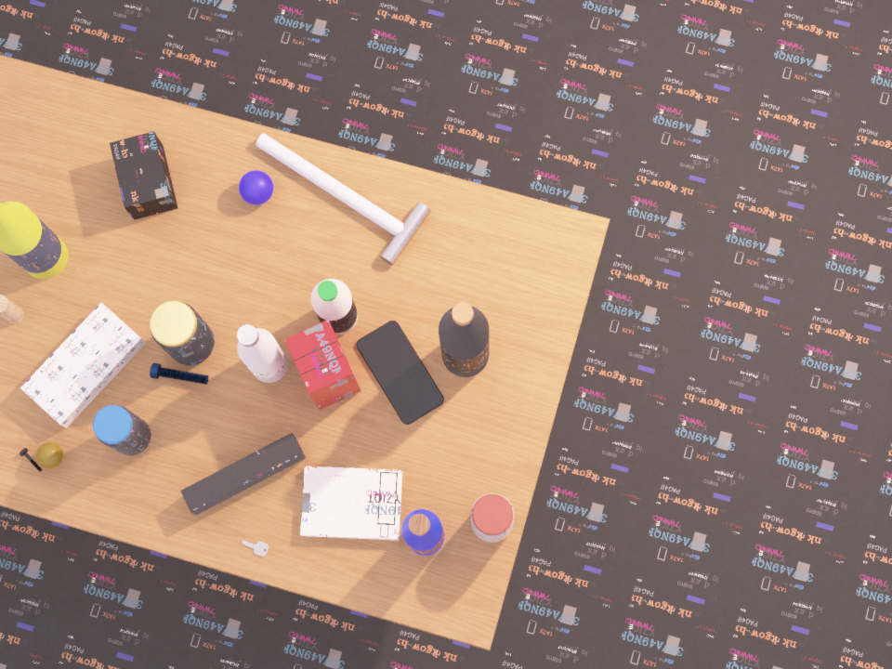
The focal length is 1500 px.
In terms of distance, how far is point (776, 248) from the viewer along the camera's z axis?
306.8cm

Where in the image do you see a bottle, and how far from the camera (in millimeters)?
(261, 354), 2255 millimeters

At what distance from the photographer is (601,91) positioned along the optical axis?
314.8cm

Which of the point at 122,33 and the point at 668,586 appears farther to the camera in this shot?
the point at 122,33

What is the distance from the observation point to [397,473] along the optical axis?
2.359 m

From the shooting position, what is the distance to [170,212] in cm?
247.8

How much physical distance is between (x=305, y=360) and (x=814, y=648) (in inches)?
49.55

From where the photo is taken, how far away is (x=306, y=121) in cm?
315.2

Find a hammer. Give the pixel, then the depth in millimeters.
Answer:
(352, 199), 2448 millimeters

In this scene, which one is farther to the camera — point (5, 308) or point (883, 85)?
point (883, 85)

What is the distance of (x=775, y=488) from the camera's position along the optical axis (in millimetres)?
2967

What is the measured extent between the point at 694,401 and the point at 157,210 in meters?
1.165

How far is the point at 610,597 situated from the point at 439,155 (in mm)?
970

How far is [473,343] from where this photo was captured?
2.208 metres

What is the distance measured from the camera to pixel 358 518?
2.345 metres

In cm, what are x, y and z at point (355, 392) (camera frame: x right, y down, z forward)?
(-14.5, 9.3, 239.7)

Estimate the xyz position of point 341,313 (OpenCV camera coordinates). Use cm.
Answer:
(-16.1, -3.2, 230.4)

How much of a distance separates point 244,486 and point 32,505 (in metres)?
0.346

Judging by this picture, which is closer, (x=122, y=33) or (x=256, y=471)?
(x=256, y=471)
